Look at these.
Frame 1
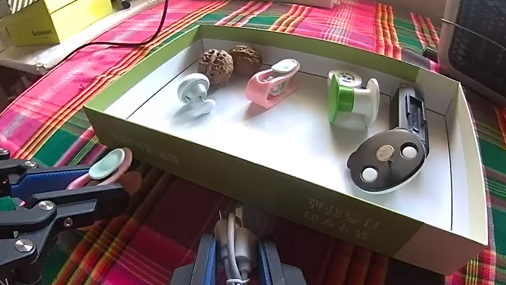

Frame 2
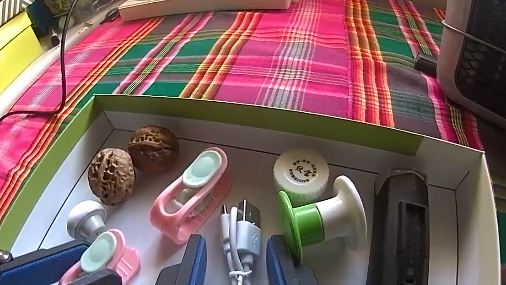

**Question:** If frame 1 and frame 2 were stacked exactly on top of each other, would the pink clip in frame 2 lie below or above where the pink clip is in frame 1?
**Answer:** below

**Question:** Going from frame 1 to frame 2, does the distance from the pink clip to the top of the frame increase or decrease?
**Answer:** increase

